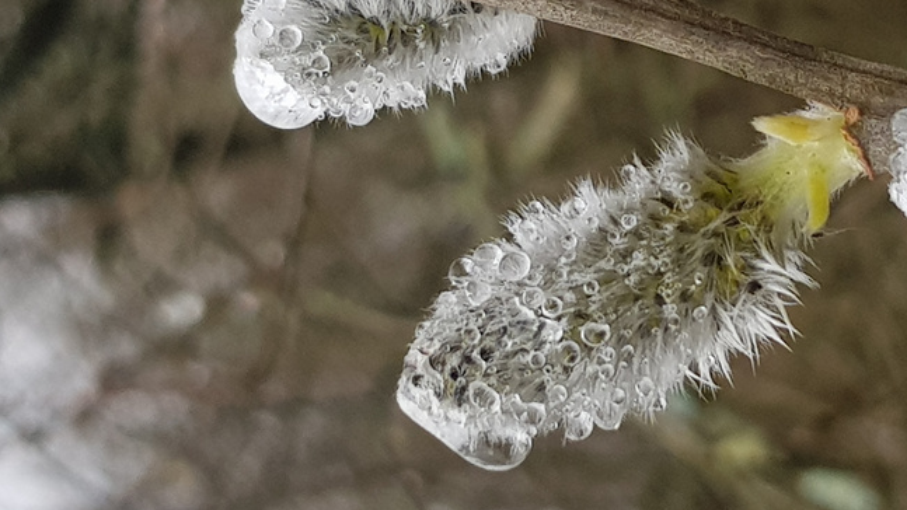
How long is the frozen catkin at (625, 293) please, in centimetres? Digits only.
2.6

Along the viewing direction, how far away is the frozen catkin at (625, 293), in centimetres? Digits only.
8.4

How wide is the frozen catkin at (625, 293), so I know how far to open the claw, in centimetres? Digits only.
1.1

